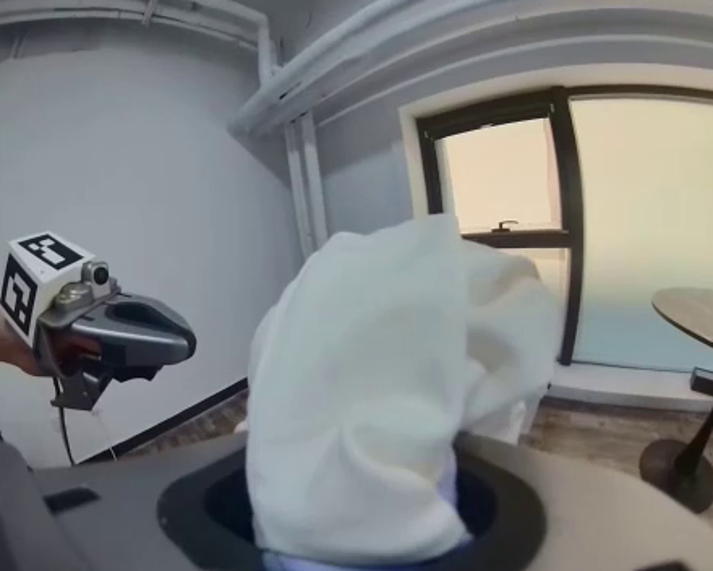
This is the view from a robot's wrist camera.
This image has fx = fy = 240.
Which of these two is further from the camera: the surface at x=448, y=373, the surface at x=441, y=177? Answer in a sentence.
The surface at x=441, y=177 is deeper.
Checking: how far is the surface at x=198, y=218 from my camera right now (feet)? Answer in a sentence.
Its depth is about 4.6 feet.
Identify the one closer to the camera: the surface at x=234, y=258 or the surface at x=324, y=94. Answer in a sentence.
Pretty sure it's the surface at x=324, y=94.
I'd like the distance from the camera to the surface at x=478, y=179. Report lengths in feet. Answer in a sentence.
The camera is 4.7 feet from the surface at x=478, y=179.
